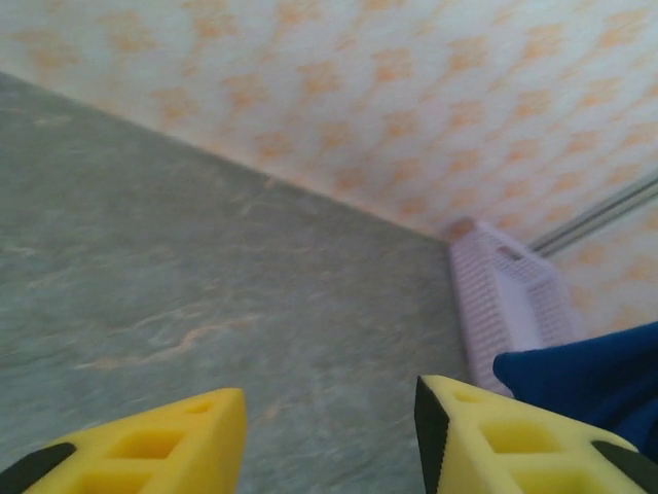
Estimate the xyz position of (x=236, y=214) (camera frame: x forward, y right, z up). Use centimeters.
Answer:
(53.1, -11.4, 4.4)

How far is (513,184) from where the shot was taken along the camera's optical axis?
71.6 centimetres

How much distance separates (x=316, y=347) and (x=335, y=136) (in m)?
0.30

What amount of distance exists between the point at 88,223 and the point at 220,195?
0.17 meters

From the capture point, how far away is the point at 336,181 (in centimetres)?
66.5

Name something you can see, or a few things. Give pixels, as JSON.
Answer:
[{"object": "hanging shirt", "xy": [596, 383]}]

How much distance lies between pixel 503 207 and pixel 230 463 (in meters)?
0.78

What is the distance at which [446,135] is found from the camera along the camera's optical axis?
609 millimetres

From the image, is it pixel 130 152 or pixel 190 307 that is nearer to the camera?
pixel 190 307

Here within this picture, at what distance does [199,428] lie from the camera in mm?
72

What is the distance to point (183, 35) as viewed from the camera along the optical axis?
1.484 ft

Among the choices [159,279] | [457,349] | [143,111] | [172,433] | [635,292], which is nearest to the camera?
[172,433]

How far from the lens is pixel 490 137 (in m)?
0.62

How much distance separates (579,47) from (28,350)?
68.7 cm

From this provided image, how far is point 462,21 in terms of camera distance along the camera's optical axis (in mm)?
470

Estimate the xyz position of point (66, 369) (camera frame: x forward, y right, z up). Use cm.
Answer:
(33.2, -21.3, -10.1)

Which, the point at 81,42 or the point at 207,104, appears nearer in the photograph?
the point at 81,42

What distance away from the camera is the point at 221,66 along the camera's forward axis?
0.49 metres
